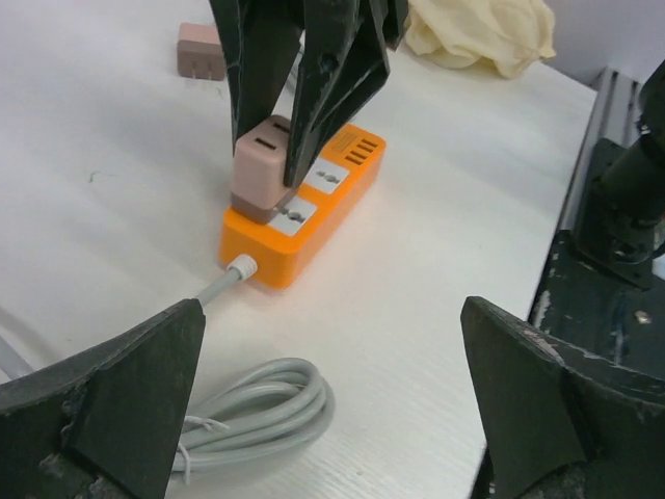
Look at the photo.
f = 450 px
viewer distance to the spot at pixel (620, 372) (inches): 3.4
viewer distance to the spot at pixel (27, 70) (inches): 13.7
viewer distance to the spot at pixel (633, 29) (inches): 23.1
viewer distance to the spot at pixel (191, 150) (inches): 13.4
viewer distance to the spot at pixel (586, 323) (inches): 13.1
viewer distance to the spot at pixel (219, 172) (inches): 13.2
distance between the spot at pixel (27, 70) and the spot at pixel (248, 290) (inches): 10.1
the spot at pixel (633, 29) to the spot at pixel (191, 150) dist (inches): 23.8
